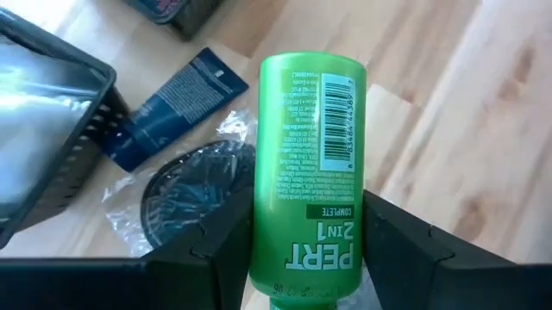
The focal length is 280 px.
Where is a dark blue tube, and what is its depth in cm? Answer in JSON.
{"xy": [177, 102], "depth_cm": 18.7}
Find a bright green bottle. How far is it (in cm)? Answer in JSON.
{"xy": [311, 164], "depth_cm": 8.2}
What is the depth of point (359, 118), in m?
0.089
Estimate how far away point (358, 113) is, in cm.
8.8
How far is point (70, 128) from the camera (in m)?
0.152
